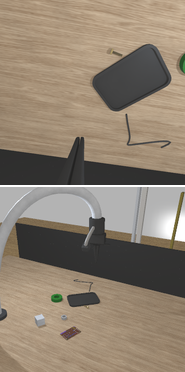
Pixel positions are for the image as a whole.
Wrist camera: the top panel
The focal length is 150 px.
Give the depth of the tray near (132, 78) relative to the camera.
Approximately 14.7 in.
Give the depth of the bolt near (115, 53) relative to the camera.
Approximately 13.5 in.
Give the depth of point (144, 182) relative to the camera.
Approximately 24.2 in.
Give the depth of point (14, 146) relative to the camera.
Approximately 20.7 in.
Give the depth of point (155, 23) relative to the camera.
Approximately 12.4 in.
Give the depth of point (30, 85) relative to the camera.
Approximately 16.3 in.
